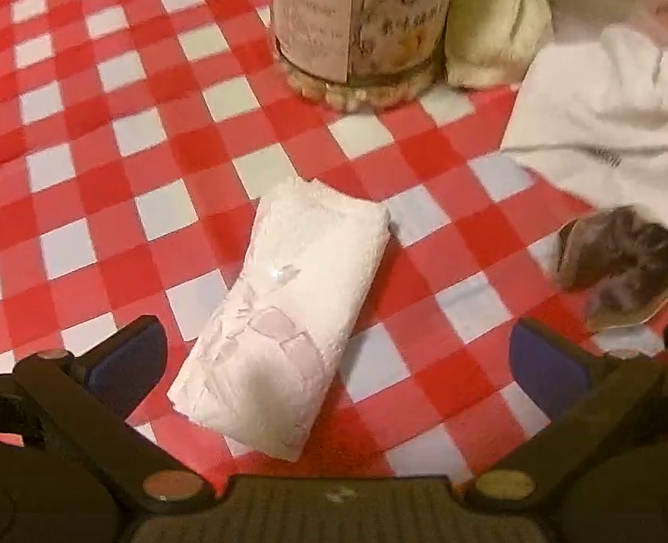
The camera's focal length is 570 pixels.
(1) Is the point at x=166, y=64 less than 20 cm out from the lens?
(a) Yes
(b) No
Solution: (b) No
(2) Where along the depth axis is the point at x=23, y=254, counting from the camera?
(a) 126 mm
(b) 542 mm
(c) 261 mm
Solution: (c) 261 mm
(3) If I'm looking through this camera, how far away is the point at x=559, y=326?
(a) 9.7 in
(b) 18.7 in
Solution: (a) 9.7 in
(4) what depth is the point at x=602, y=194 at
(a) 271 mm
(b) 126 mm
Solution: (a) 271 mm
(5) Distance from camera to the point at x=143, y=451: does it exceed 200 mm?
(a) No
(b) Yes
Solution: (a) No
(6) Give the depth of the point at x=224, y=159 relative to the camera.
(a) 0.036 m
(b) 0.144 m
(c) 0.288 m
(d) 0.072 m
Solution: (c) 0.288 m
